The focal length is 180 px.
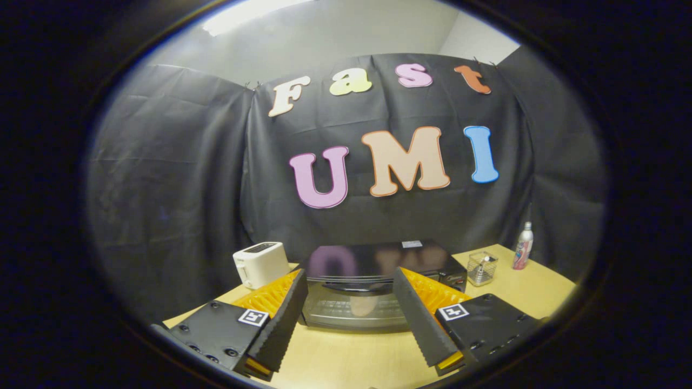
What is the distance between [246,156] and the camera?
0.953 metres

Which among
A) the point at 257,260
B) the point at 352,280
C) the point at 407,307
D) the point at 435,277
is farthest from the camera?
the point at 257,260

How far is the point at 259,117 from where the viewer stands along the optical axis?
3.079 feet

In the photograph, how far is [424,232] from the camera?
73.5cm

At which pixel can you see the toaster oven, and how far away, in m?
(373,292), 0.252 m

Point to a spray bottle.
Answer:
[523, 247]

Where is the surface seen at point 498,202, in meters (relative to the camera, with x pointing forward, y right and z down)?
(0.640, 0.724, 0.008)

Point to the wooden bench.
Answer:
(346, 359)

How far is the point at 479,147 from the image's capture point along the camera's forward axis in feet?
2.111

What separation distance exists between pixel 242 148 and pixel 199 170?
0.348m

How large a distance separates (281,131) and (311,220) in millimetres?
607

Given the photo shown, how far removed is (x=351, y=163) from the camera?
31.05 inches

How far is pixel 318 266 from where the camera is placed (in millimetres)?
354

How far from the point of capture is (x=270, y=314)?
0.226 ft

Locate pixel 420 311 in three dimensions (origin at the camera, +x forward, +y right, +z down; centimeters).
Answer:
(7.5, 3.9, 7.1)

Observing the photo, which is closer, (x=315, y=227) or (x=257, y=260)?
(x=257, y=260)

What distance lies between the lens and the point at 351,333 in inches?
11.66

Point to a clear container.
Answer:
(481,268)

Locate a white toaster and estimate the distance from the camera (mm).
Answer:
(260, 263), 528 mm

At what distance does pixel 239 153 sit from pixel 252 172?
191 millimetres

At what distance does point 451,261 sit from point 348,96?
94.6cm
